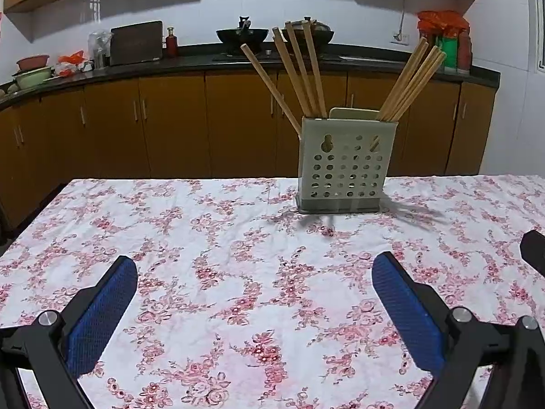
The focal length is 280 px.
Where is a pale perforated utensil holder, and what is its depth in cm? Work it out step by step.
Location: (341, 174)
Endpoints: (343, 212), (349, 108)
Span in pixels = √((349 - 343)² + (212 - 108)²) = 104 px
Real span ≈ 15.7 cm
Depth = focal length × real span / span in pixels = 280 × 15.7 / 104 = 42.3 cm
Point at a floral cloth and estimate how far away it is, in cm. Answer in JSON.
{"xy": [254, 348], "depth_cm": 22.1}
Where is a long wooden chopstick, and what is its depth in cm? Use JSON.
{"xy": [280, 43], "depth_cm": 28.9}
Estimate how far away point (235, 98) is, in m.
1.47
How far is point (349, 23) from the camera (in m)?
1.76
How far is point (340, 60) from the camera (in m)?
1.47
